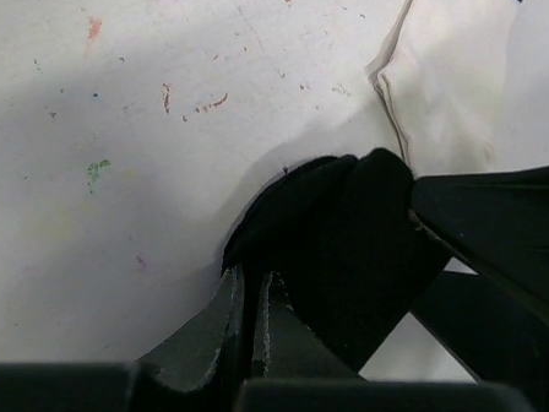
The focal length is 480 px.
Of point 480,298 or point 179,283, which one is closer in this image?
point 179,283

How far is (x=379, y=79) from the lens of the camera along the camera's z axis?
0.198 metres

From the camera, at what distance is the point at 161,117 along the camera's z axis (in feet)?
0.481

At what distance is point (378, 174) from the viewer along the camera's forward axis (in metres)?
0.157

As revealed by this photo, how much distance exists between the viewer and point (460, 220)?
0.446 ft

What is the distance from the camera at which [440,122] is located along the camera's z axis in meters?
0.221

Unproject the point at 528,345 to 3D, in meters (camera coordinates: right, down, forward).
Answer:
(0.093, 0.051, 0.172)

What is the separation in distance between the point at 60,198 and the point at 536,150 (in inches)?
10.95

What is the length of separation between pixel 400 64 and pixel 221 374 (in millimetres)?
166

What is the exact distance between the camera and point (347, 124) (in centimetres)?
19.5

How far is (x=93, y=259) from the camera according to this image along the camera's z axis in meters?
0.135

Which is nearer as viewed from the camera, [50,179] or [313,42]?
[50,179]

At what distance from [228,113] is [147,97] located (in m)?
0.028

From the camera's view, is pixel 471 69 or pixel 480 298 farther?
pixel 471 69

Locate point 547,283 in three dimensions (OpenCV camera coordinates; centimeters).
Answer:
(6.8, 1.9, 11.8)

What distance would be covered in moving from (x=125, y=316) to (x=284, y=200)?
60mm

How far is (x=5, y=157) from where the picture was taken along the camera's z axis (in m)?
0.121

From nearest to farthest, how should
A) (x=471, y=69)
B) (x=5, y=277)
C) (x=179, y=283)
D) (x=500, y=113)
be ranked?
(x=5, y=277)
(x=179, y=283)
(x=471, y=69)
(x=500, y=113)

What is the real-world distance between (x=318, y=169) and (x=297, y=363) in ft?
0.293

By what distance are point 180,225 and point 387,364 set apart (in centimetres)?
12.0

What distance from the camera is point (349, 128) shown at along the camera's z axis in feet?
0.643

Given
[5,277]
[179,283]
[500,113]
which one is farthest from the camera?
[500,113]

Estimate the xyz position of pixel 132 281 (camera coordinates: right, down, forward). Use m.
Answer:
(-0.042, 0.022, 0.142)
